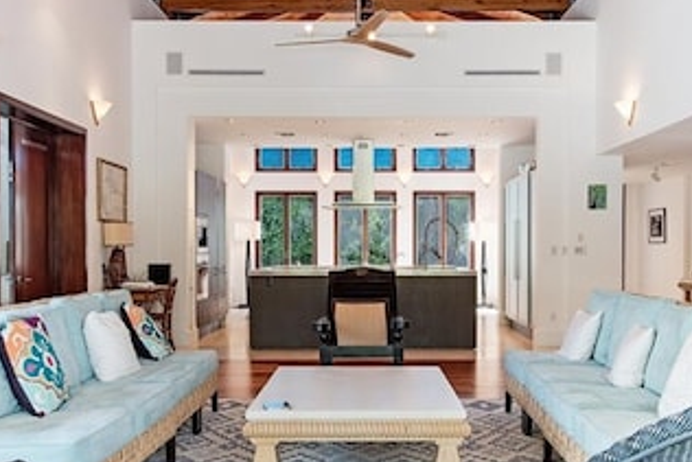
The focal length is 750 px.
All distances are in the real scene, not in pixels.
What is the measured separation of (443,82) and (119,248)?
13.4ft

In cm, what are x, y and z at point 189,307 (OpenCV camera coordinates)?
(-184, 91, 884)

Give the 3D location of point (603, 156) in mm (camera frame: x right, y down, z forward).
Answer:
(3027, -871, 8732)

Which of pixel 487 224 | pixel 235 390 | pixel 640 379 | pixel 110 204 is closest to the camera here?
pixel 640 379

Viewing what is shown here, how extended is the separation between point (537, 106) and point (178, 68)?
4205 mm

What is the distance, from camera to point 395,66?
8774mm

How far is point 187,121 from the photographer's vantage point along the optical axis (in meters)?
8.84

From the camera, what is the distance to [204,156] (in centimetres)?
1136

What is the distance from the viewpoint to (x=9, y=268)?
5986mm

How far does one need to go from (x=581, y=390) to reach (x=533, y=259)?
5.53 m

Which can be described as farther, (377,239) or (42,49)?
(377,239)

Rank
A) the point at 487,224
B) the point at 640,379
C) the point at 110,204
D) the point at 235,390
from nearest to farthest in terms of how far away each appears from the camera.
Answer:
the point at 640,379, the point at 235,390, the point at 110,204, the point at 487,224

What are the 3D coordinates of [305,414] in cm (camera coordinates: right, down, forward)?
(-18, 82, 333)

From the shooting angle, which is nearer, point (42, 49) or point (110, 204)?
point (42, 49)

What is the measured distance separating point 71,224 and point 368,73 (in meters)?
3.79

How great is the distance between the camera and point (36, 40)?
614cm

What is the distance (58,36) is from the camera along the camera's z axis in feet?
21.7

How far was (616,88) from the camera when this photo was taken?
7965 millimetres

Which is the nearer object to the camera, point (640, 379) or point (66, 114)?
point (640, 379)

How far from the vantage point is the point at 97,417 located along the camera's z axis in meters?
3.06

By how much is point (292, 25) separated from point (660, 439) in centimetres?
799

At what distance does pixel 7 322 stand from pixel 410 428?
1.85 meters

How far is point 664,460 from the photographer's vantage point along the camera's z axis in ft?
4.28
